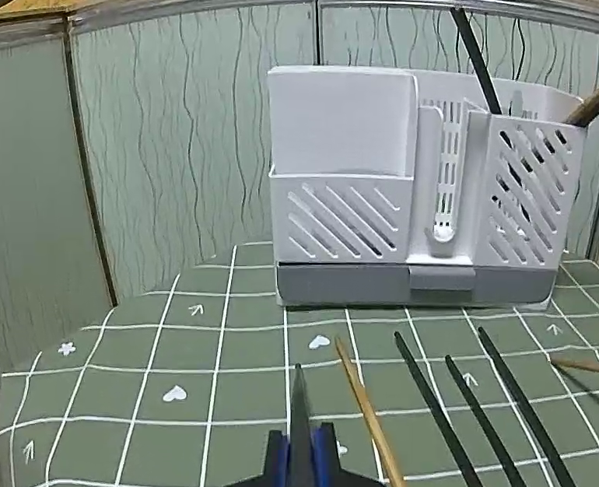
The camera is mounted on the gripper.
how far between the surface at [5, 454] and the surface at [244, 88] 24.3 inches
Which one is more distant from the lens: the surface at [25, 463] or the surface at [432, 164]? The surface at [432, 164]
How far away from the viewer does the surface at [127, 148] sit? 32.3 inches
